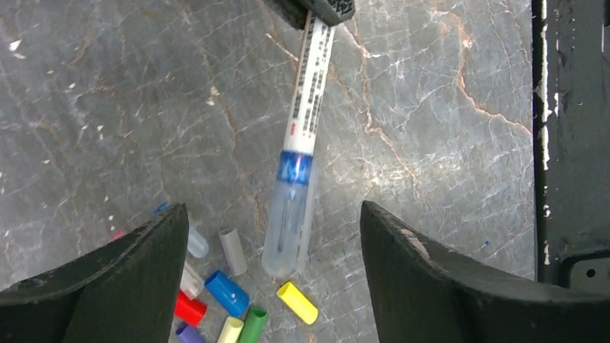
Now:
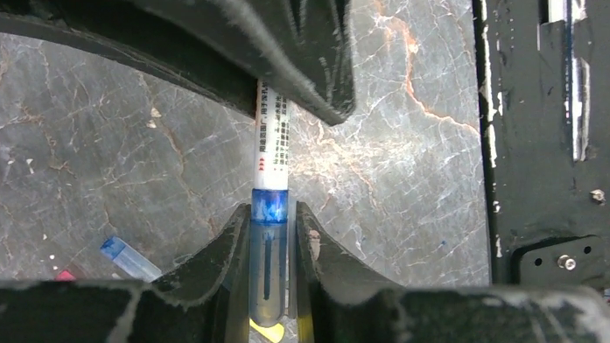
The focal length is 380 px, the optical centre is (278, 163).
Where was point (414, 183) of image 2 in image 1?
[460, 179]
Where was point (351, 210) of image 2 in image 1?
[394, 200]
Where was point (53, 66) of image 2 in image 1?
[129, 43]
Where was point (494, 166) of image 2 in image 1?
[546, 169]
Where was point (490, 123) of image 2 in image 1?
[544, 124]
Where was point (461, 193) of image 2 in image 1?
[509, 194]
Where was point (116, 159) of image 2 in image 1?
[176, 132]
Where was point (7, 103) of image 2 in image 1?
[87, 74]
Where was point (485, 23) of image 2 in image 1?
[544, 21]
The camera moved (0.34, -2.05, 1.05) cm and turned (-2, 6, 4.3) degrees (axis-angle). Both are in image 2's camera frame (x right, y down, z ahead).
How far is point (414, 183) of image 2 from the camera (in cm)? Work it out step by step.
Same point in image 1: (460, 179)
Lens distortion: small
Without the rotation = (460, 179) rotated by (2, -6, -4.3) degrees = (413, 154)
Parallax in y = 154 − 183 = -29 px
Pixels from centre = 154 − 163 = -9 px
Depth = (focal length × move down − pixels from centre × move ahead) / parallax = (380 × (-2.05) − (-9) × 1.05) / (-29) = (-779 − (-9.45)) / (-29) = -769.55 / (-29) = 26.5 cm
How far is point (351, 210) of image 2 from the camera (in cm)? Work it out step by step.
Same point in image 1: (394, 200)
Lens distortion: small
Without the rotation = (394, 200) rotated by (2, -6, -4.3) degrees = (353, 179)
Parallax in y = 179 − 210 = -31 px
Pixels from centre = 179 − 163 = 16 px
Depth = (focal length × move down − pixels from centre × move ahead) / parallax = (380 × (-2.05) − 16 × 1.05) / (-31) = (-779 − 16.8) / (-31) = -795.8 / (-31) = 25.7 cm
